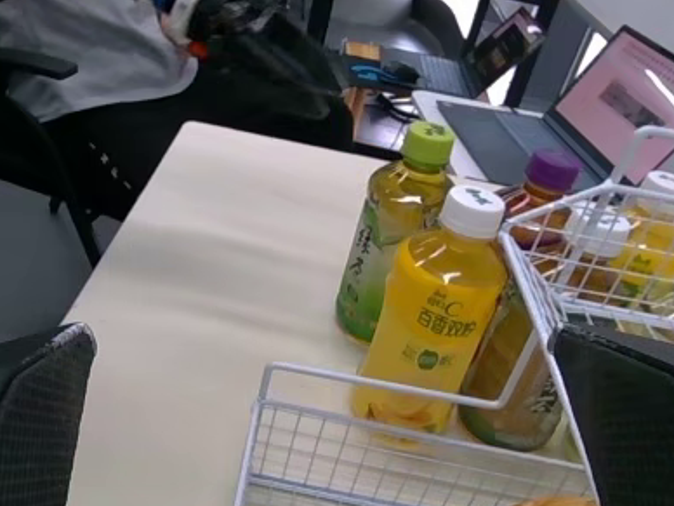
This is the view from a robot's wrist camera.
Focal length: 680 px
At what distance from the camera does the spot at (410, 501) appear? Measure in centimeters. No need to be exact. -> Looks like 36 cm.
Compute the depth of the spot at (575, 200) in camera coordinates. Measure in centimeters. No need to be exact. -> Around 27 cm.
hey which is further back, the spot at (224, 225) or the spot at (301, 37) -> The spot at (224, 225) is farther.
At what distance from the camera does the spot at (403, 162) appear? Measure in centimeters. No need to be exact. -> About 42 cm.
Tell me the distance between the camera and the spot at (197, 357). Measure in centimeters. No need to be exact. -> The camera is 42 cm from the spot at (197, 357).
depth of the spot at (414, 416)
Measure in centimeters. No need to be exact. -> 38 cm.
